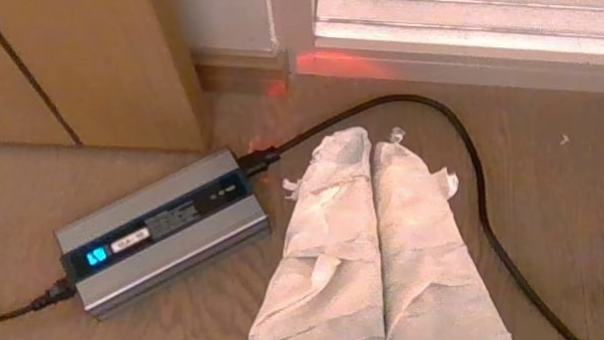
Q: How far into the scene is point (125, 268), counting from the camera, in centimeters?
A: 72.5
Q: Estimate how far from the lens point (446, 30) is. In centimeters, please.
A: 82.2
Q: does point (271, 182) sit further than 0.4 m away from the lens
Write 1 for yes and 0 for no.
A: 1
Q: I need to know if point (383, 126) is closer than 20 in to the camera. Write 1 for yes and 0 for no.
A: 0
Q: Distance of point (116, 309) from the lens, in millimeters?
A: 744
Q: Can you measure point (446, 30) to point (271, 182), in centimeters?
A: 29.0
